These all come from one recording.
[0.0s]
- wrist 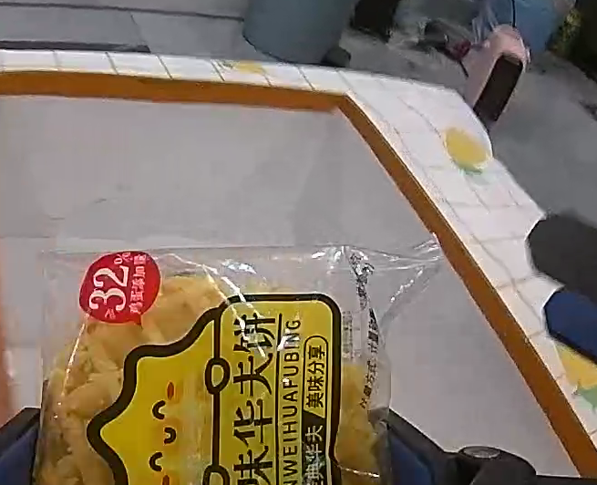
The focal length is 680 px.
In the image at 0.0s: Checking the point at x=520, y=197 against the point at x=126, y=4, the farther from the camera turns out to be the point at x=126, y=4.
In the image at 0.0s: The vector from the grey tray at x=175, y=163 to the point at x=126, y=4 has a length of 1309 mm.
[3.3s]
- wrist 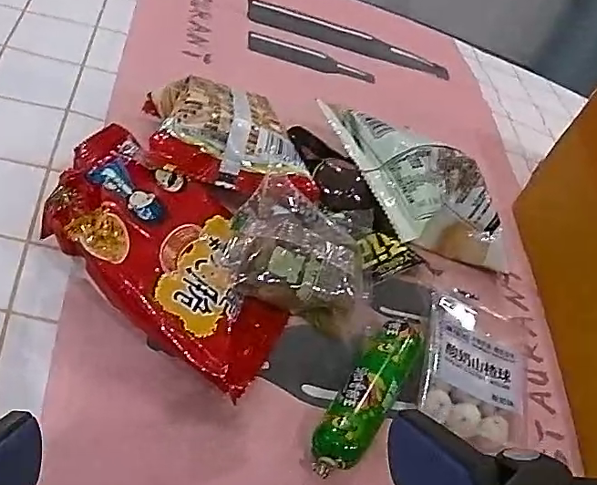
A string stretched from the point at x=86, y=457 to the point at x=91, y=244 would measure 79 mm.
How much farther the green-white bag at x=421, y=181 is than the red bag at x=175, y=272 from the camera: 78 mm.
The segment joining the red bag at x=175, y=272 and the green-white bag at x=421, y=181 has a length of 142 mm.
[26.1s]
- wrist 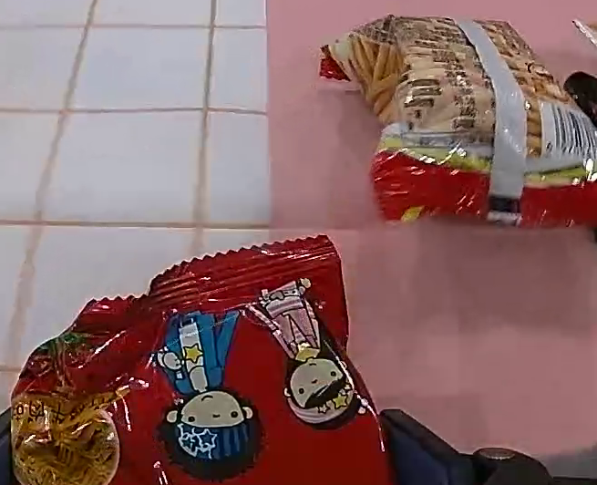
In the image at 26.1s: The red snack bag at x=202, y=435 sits 119 mm from the camera.
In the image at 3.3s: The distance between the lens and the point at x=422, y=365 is 298 mm.
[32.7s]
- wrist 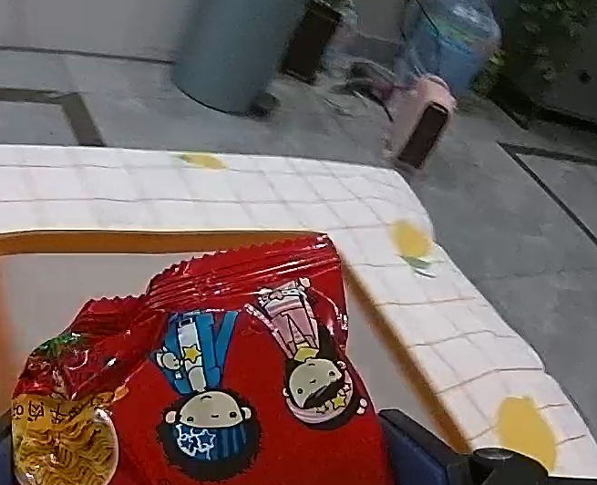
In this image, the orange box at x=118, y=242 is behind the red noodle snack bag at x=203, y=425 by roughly 213 mm.
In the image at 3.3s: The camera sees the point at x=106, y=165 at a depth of 276 mm.
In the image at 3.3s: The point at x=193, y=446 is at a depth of 245 mm.
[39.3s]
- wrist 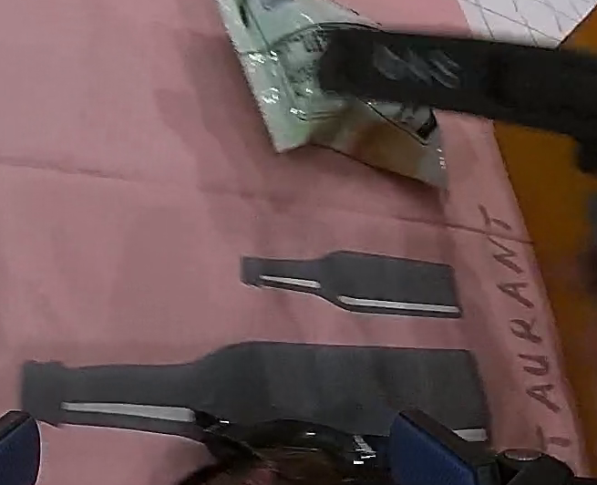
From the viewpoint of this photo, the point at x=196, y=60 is 285 mm away.
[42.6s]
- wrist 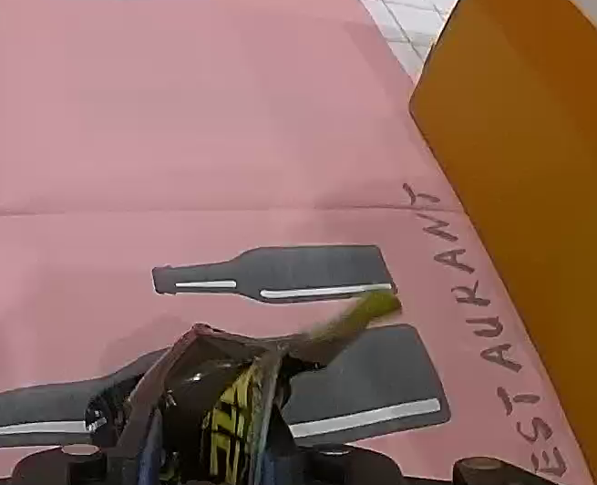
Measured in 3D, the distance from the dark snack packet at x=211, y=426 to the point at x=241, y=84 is 234 mm.
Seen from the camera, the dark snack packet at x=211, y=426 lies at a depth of 122 mm.
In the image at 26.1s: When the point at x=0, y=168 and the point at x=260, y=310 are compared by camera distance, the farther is the point at x=0, y=168.
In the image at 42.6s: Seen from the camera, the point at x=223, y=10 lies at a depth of 369 mm.
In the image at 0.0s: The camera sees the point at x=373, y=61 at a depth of 1773 mm.
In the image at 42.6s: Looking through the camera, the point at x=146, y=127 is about 284 mm away.
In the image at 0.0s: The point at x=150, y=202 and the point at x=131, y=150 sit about 41 mm from each other.
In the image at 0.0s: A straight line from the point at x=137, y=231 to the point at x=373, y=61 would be 1488 mm long.
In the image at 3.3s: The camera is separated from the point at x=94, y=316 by 265 mm.
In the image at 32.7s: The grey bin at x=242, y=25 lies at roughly 1497 mm from the camera.
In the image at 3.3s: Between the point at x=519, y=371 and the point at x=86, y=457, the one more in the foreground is the point at x=86, y=457.
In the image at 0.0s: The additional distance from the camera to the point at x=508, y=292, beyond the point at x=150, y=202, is 108 mm.
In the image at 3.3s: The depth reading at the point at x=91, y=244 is 245 mm.
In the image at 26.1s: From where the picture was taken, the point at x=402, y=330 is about 183 mm away.
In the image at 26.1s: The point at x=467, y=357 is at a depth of 180 mm.
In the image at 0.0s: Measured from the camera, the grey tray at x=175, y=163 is 371 mm away.
